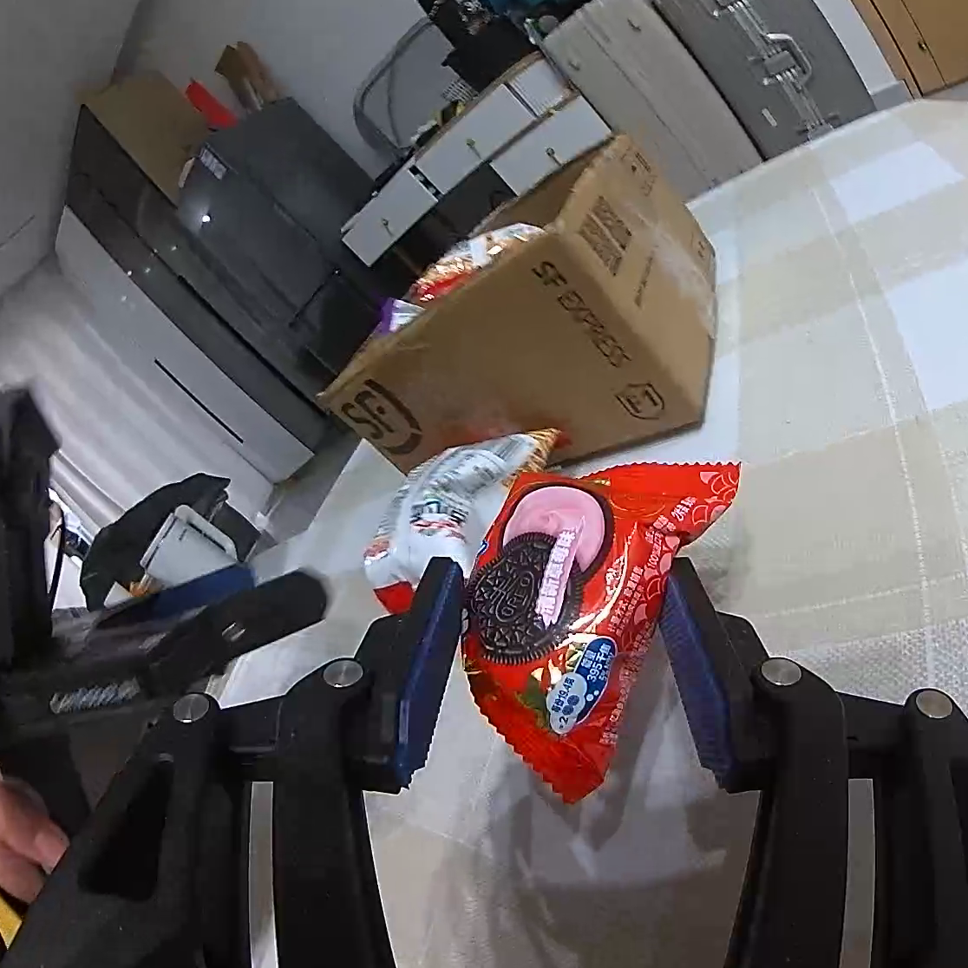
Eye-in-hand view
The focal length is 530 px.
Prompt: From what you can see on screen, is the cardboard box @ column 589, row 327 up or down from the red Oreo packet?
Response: up

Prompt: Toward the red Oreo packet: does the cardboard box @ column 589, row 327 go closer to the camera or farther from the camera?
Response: closer

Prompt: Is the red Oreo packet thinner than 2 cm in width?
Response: no

